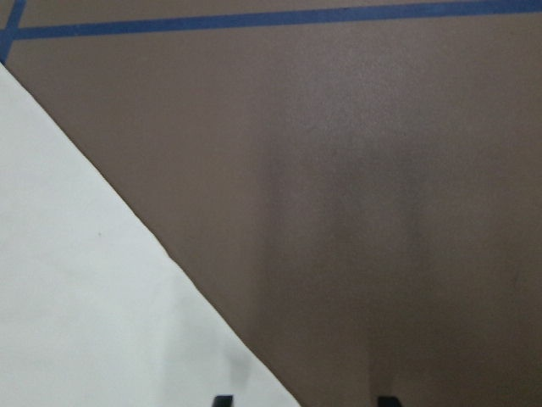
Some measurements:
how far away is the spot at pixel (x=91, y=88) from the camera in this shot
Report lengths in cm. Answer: 24.6
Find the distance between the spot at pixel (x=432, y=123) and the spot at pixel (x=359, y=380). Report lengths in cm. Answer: 13.1
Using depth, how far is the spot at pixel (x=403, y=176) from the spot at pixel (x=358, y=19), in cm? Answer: 10.1
